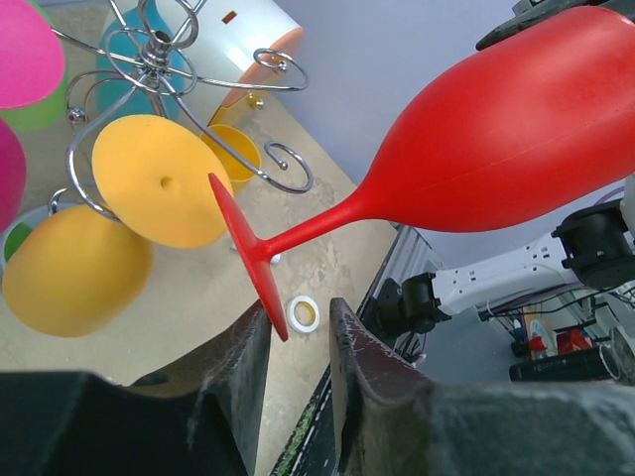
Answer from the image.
Q: Please report the distance between the lens and the surface at [439, 296].
(a) 0.615 metres
(b) 1.107 metres
A: (a)
Q: Range to the surface at [446, 238]?
(a) 0.926 metres
(b) 1.506 metres
A: (a)
Q: How much farther away does the surface at [567, 325] sit than the surface at [292, 130]?
(a) 0.505 metres
(b) 1.030 metres
A: (a)
Q: Find which of the surface at [213, 35] and the surface at [289, 374] lies farther from the camera.
(a) the surface at [289, 374]
(b) the surface at [213, 35]
A: (a)
Q: Where along the depth axis is the surface at [185, 336], counting from the camera?
(a) 0.719 metres
(b) 0.506 metres
(c) 1.023 metres
(d) 1.455 metres
A: (b)
Q: how far away is the surface at [439, 296] from the surface at [289, 374]
(a) 0.264 metres
(b) 0.550 metres
(c) 0.183 metres
(d) 0.381 metres
A: (a)
Q: how far away is the surface at [185, 336] from the surface at [567, 325]
(a) 0.947 metres
(b) 1.352 metres
(c) 1.930 metres
A: (b)
